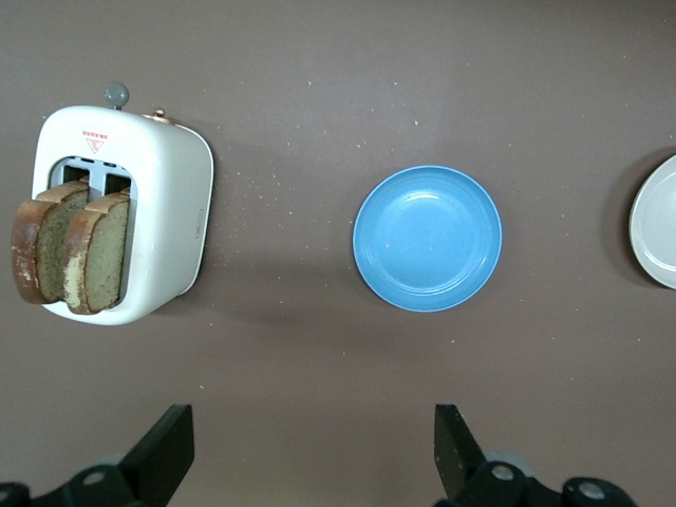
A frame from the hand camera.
Q1. how much the gripper must go left-right, up-down and front-back for touching the blue plate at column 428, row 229 (centimetres)? Just the number. Positive means right and down and forward.
A1. [12.9, -6.6, 40.6]

Q2. Along the approach vector, what's the offset from the TCP to the bread slice at column 43, row 217 (centimetres)? Just the number.
A2. 18.7

Q3. By how much, and which way, is the bread slice at column 43, row 217 off to the side of the gripper (centimetres)? Just the number. Count right as positive.
A3. -24.3

Q4. Is moving up or moving down in the wrist cam view what aims the gripper at the bread slice at column 43, row 217?
A4. up

